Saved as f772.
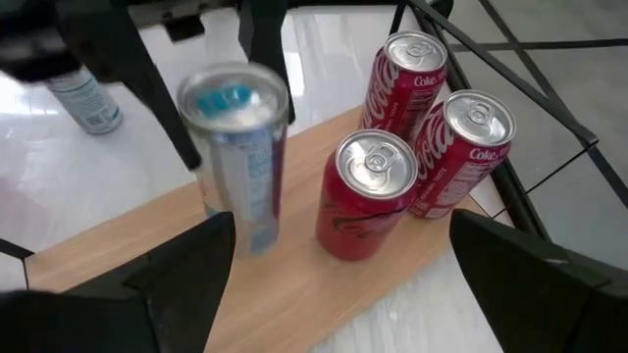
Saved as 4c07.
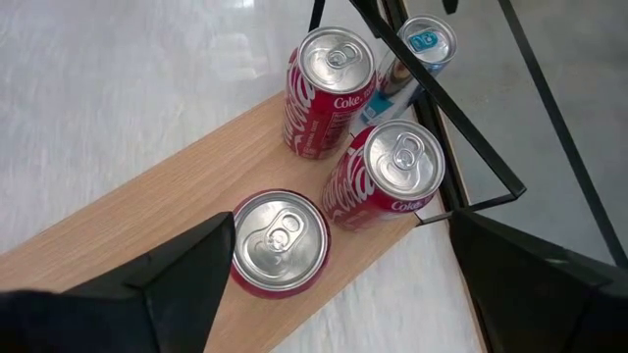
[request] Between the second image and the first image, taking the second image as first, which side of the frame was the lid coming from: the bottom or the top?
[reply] the top
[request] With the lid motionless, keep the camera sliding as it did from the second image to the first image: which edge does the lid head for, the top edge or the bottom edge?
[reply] the bottom edge
